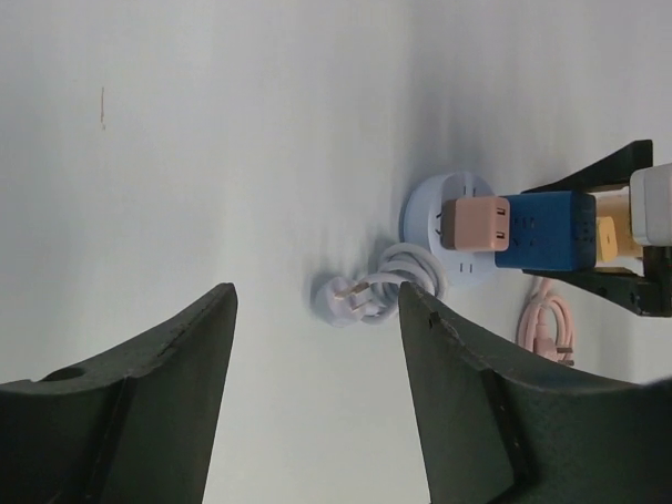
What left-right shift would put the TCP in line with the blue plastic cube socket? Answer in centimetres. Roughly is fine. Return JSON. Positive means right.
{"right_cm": 17}

